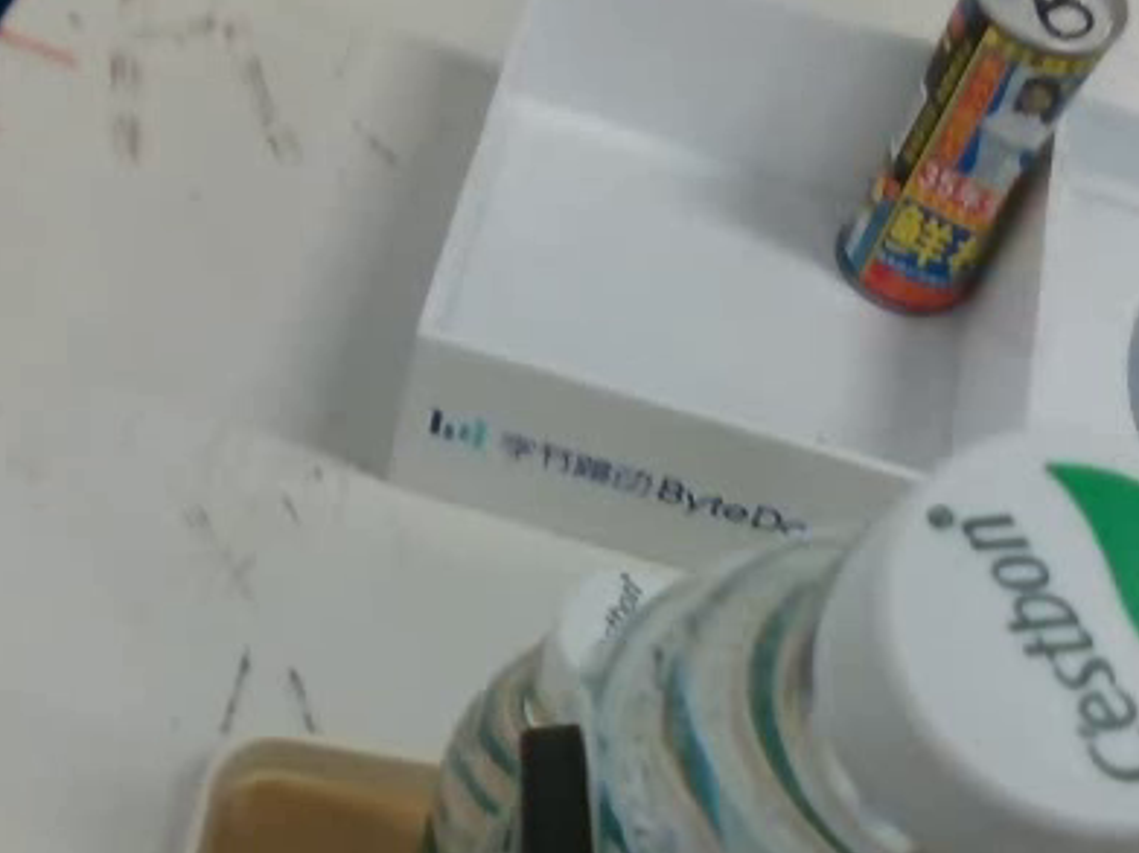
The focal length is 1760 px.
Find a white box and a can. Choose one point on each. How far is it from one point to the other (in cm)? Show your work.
White box: pixel (633, 304), depth: about 65.1 cm
Can: pixel (1041, 13), depth: about 57.2 cm
Gap in the image plane: about 15.0 cm
Depth gap = 65.1 - 57.2 = 7.9 cm
Total distance = sqrt(gap in the image plane^2 + depth gap^2) = sqrt(15.0^2 + 7.9^2) = 17.0 cm
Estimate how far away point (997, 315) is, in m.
0.635
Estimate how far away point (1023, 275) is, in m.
0.616
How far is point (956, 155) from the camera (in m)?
0.611
